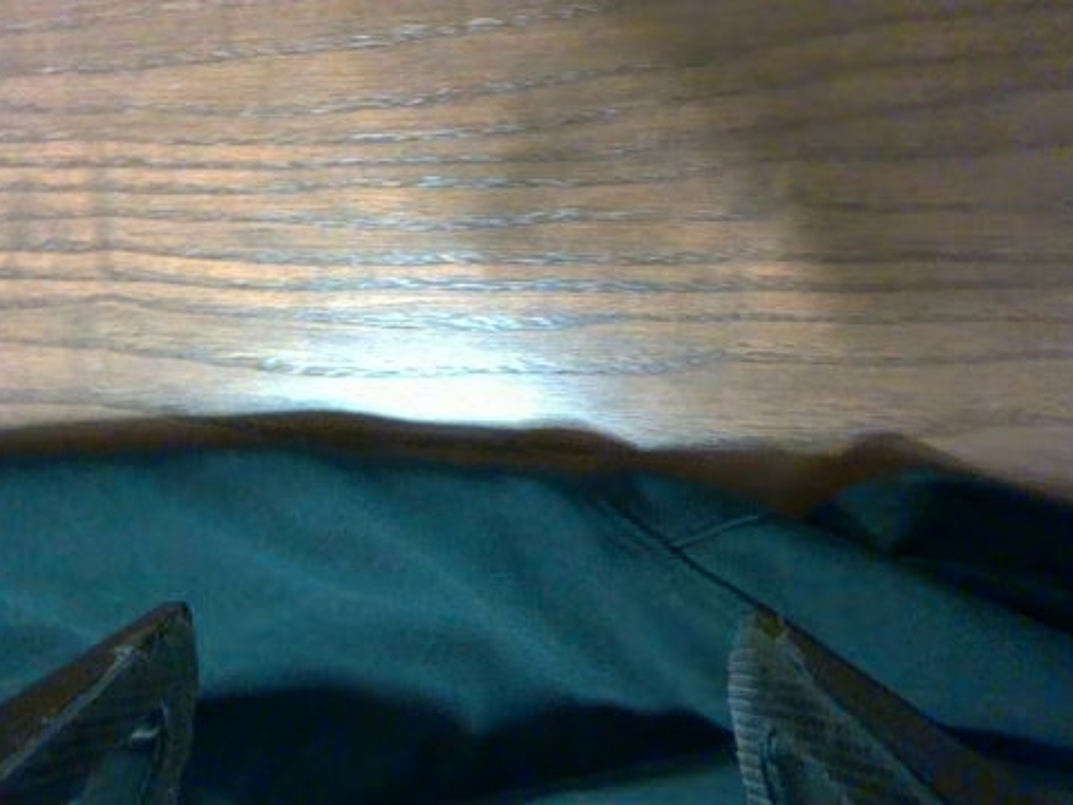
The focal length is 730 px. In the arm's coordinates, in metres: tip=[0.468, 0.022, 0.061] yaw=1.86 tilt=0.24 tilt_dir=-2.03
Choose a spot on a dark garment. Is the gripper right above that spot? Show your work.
Dark garment: pixel (468, 622)
Spot straight below the gripper: (519, 485)
Offset right in the picture: about -0.012 m
Offset up in the picture: about -0.035 m
Picture right, in the arm's axes = (cos(yaw), sin(yaw)) = (cos(1.86), sin(1.86)) = (-0.285, 0.958)
Picture up, in the arm's axes = (-sin(yaw), cos(yaw)) = (-0.958, -0.285)
Move = offset right * picture right + offset up * picture up = -0.012 * (-0.285, 0.958) + (-0.035) * (-0.958, -0.285) = (0.037, -0.002) m
New position = tip + move = (0.468, 0.022) + (0.037, -0.002) = (0.505, 0.020) m
Distance to move = sqrt(0.037^2 + (-0.002)^2) = 0.037 m
Lined up (within 0.02 m)? 0.037 >= 0.02, so no
